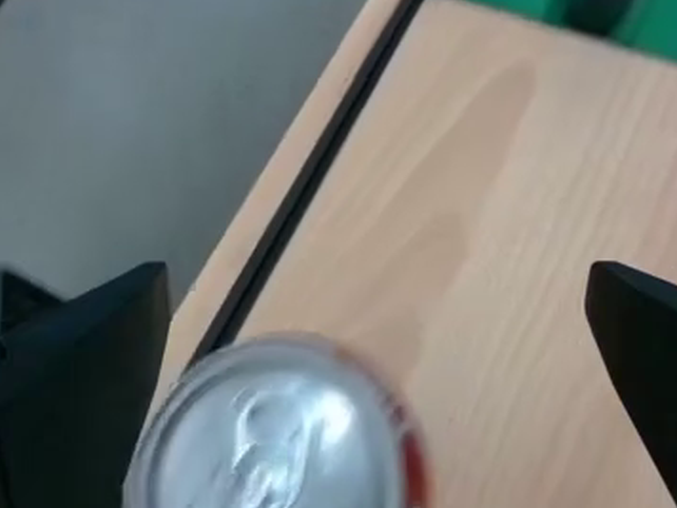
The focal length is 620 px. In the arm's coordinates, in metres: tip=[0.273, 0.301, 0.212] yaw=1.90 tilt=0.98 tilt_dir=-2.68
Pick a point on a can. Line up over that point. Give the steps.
Can: pixel (282, 434)
Where the gripper would land: (425, 459)
Gap right in the image ≈ -0.023 m
Gap up in the image ≈ -0.018 m (measured parallel to the ground, though from here the point appears above the landing spot)
Image right, in the arm's axes = (cos(yaw), sin(yaw)) = (cos(1.90), sin(1.90)) = (-0.323, 0.946)
Image up, in the arm's axes = (-sin(yaw), cos(yaw)) = (-0.946, -0.323)
Move = gap right · image right + gap up · image up = -0.023 · (-0.323, 0.946) + (-0.018) · (-0.946, -0.323) = (0.024, -0.016) m
New position = tip + move = (0.273, 0.301) + (0.024, -0.016) = (0.297, 0.285) m
Length of the move = √(0.024² + (-0.016)²) = 0.029 m
Already lined up (within 0.02 m)? 0.029 ≥ 0.02, so no
